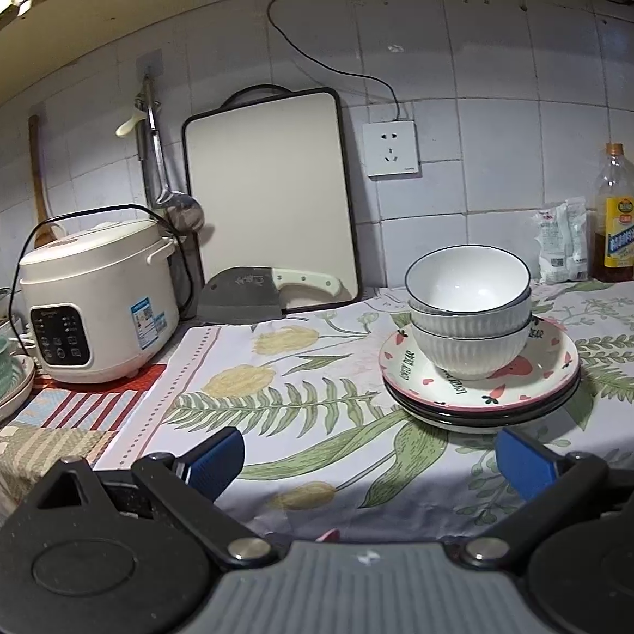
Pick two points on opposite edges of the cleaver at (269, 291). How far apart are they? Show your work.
Real span ≈ 8.4 cm
Opposite edges: (269, 268), (269, 319)
Span in pixels = 319 - 268 = 51 px
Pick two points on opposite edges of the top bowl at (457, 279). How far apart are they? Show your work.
Real span ≈ 11.9 cm
Opposite edges: (405, 279), (530, 279)
Span in pixels = 530 - 405 = 125 px
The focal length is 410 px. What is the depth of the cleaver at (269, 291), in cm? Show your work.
Depth = focal length * real span / span in pixels = 410 * 8.4 / 51 = 67.5 cm
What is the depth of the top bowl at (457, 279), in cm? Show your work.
Depth = focal length * real span / span in pixels = 410 * 11.9 / 125 = 39.0 cm
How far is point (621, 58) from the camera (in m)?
0.522
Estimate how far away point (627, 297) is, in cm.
58.8
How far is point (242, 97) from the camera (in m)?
0.577
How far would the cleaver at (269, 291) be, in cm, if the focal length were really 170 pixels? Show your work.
Depth = focal length * real span / span in pixels = 170 * 8.4 / 51 = 28.0 cm
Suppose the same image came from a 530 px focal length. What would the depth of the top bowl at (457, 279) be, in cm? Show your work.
Depth = focal length * real span / span in pixels = 530 * 11.9 / 125 = 50.5 cm
